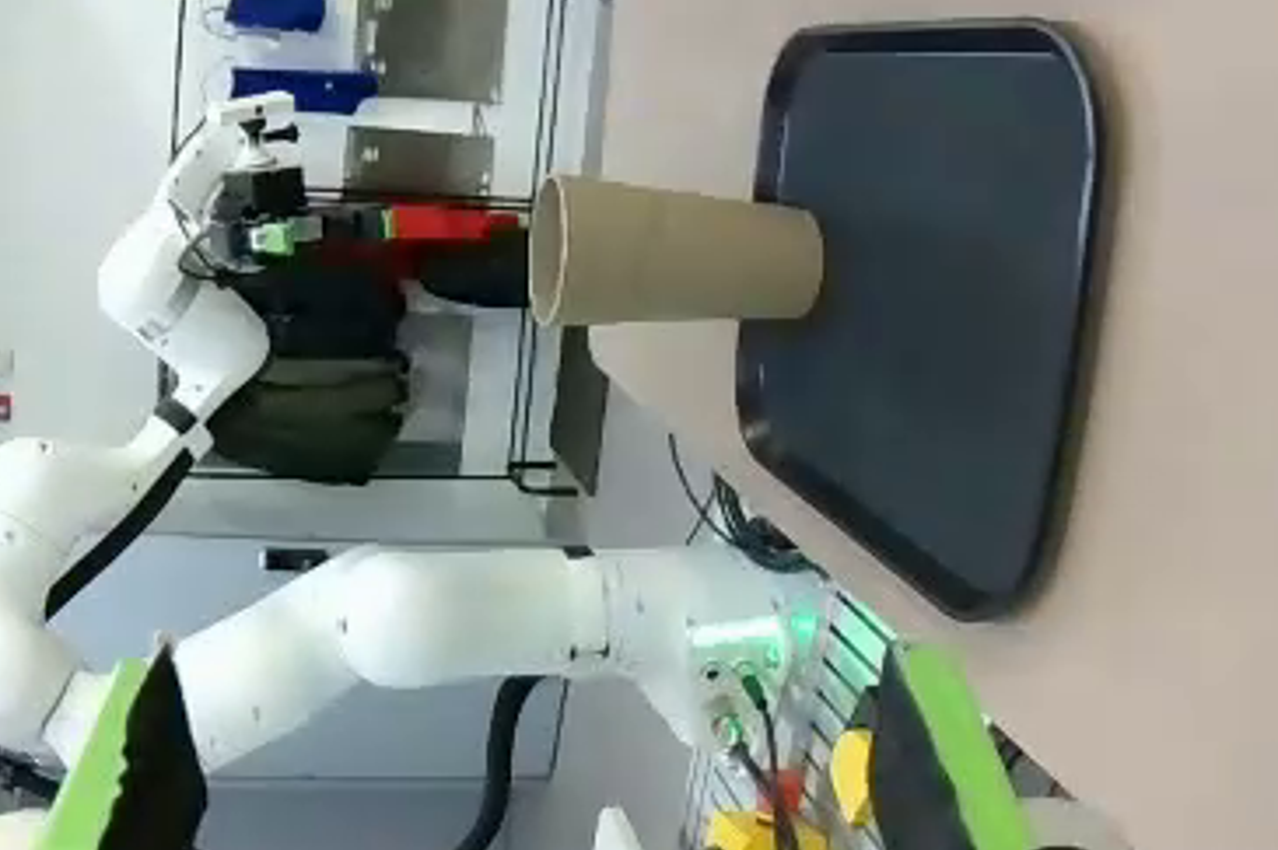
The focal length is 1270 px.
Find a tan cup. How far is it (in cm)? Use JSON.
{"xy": [617, 257], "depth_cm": 67.4}
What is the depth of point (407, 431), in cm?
449.1
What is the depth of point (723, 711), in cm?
101.9
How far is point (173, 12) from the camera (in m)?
4.134
